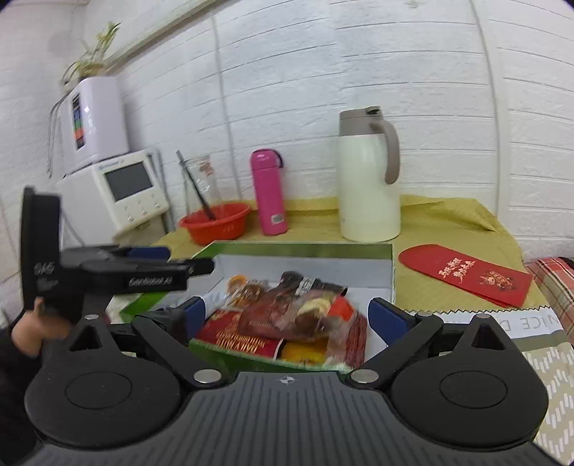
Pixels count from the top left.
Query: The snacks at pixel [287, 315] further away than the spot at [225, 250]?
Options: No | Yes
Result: No
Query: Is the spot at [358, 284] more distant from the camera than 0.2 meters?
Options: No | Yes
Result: Yes
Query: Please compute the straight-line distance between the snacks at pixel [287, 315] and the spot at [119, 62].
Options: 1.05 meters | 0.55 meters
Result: 1.05 meters
